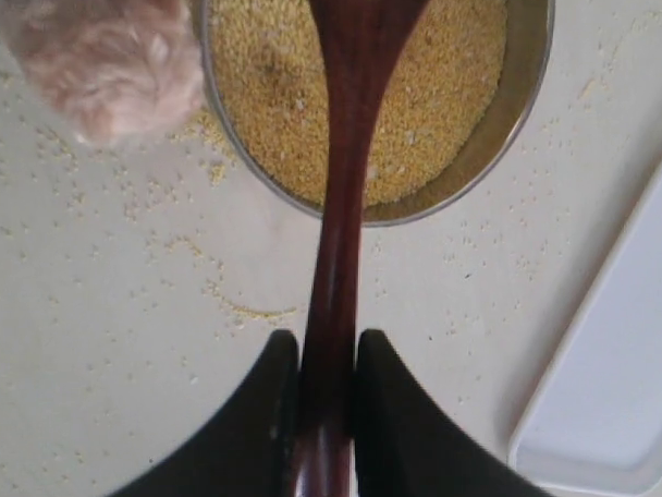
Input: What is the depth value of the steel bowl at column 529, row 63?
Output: roughly 22.9 cm
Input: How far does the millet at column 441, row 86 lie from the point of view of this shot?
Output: roughly 22.9 cm
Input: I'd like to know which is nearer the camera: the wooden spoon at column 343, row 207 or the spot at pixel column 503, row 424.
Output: the wooden spoon at column 343, row 207
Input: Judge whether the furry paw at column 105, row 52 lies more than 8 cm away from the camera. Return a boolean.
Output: true
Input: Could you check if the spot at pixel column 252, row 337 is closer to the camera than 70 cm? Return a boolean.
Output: true
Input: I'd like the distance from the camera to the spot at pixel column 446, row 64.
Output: roughly 22.9 cm
